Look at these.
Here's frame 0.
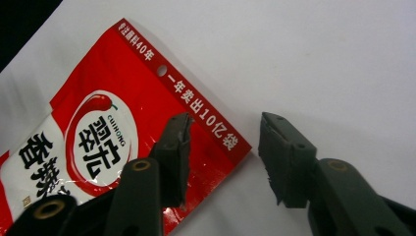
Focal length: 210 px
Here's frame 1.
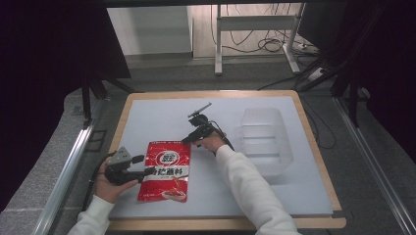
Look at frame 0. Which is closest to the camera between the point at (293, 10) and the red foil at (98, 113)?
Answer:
point at (293, 10)
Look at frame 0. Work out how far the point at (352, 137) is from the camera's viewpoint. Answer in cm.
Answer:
9.9
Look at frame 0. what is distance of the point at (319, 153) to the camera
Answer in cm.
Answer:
10.3
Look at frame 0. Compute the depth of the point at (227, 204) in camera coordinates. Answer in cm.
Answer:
11.4
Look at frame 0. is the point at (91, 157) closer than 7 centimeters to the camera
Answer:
Nope.
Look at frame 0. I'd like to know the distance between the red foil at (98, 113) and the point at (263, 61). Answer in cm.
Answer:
12.1
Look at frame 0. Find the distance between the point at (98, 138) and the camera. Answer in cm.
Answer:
14.9
